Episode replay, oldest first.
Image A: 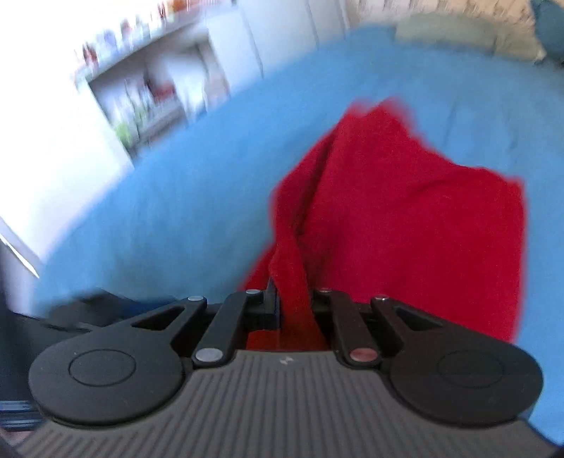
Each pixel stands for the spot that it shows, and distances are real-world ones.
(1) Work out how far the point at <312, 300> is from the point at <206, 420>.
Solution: 69 mm.
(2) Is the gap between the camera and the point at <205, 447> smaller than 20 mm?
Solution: No.
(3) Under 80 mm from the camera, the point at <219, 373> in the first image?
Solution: Yes.
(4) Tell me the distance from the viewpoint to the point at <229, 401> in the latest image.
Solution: 45 mm.
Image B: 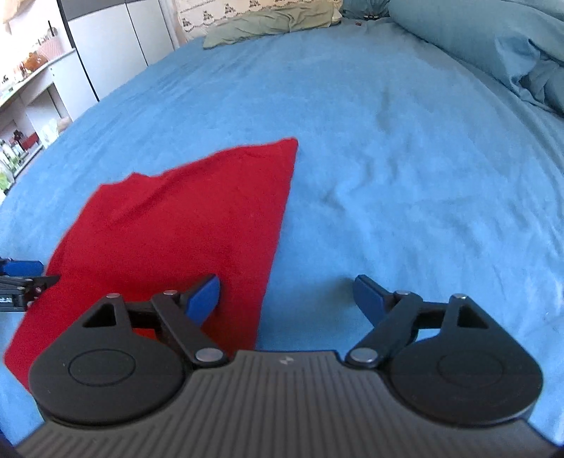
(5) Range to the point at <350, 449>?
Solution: 33 mm.
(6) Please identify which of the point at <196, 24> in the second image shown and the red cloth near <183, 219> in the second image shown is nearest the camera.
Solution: The red cloth near <183, 219> in the second image shown.
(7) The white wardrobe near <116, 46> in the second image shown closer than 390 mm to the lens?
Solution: No.
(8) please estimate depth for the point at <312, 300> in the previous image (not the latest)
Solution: 102 mm.
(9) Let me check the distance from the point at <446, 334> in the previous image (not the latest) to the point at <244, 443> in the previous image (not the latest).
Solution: 61 mm.
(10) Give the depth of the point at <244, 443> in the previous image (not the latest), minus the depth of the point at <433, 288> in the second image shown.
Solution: -120 mm.
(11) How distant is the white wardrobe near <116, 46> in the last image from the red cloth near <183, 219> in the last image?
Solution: 1338 mm.
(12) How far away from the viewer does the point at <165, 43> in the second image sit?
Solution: 1177 mm.
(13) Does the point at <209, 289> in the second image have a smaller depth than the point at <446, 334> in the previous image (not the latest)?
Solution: No.
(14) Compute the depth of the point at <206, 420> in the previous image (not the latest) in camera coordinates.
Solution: 39 mm.
